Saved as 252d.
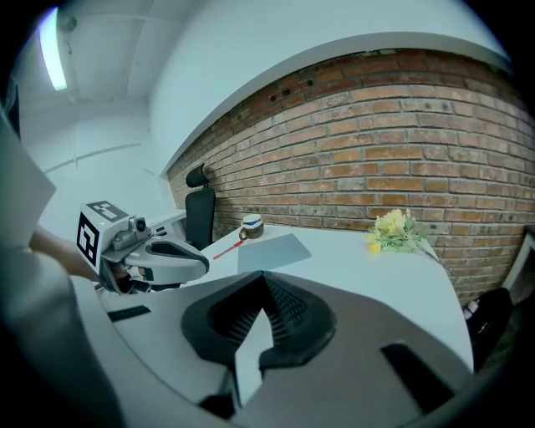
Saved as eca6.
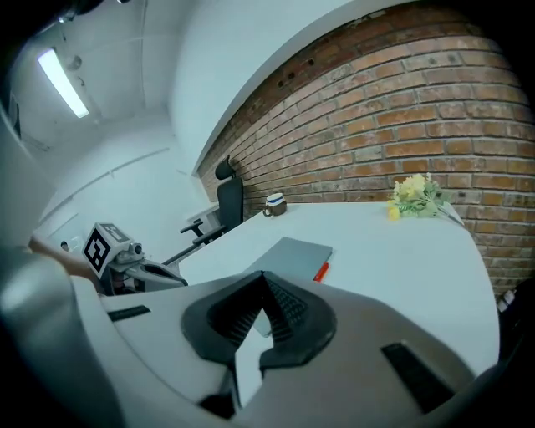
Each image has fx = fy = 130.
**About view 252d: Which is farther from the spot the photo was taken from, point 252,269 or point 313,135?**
The farther one is point 313,135.

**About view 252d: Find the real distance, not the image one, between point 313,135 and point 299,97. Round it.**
That's roughly 8 inches.

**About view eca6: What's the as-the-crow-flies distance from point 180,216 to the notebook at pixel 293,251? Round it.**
105 inches or so.

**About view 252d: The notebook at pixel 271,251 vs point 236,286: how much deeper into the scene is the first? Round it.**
About 14 inches.

